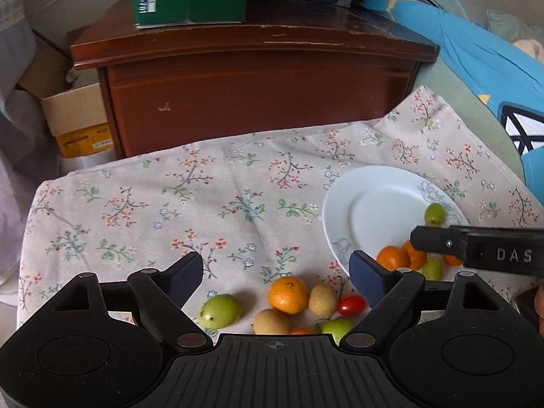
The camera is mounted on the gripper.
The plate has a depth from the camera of 0.336 metres.
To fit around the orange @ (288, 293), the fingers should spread 0.035 metres.
